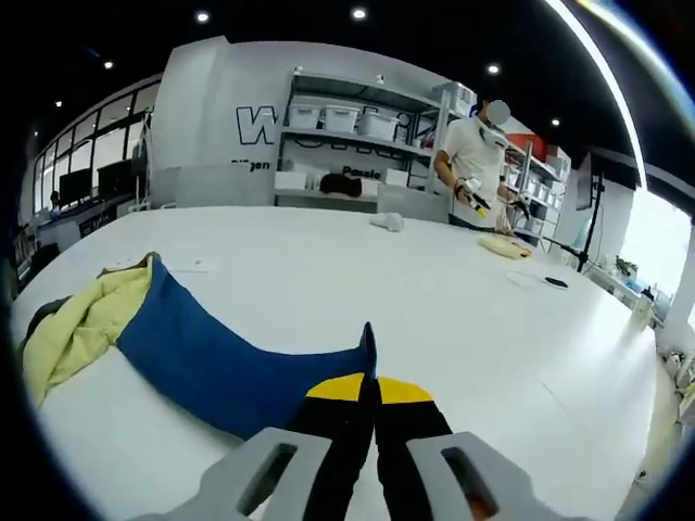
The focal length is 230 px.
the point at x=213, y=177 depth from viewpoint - 40 inches
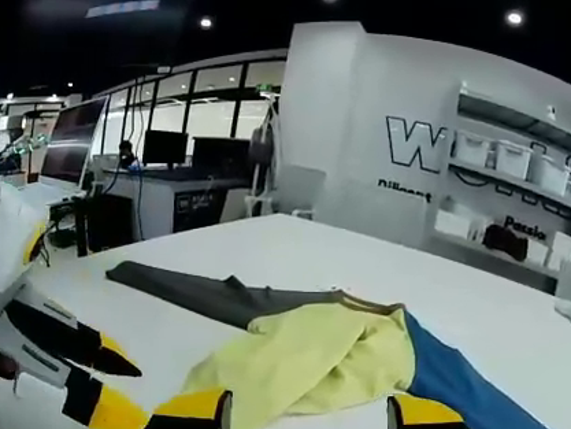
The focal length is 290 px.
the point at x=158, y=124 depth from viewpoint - 179 inches
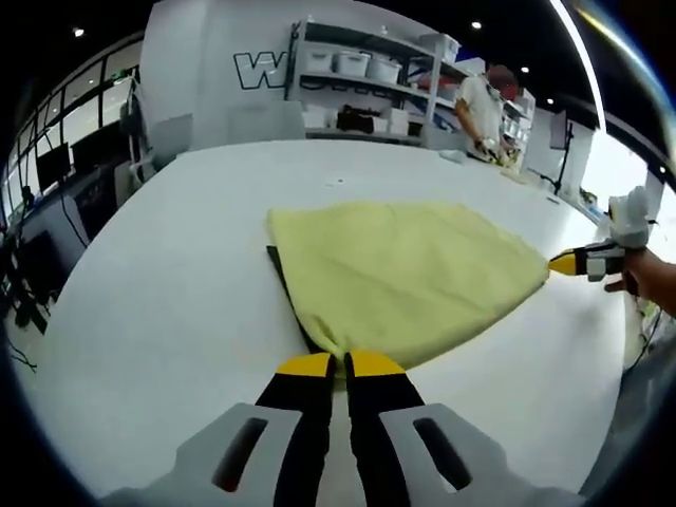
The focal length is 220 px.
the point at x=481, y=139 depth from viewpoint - 45 inches
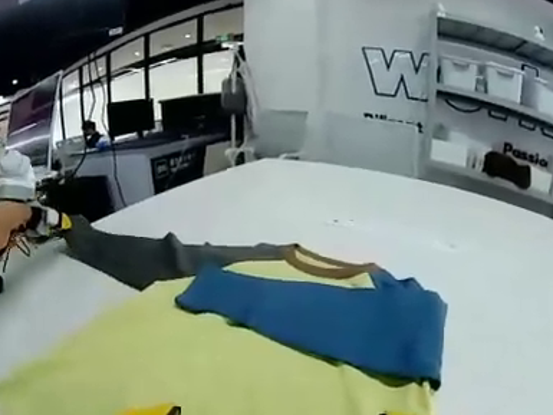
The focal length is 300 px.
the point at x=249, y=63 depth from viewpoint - 101 inches
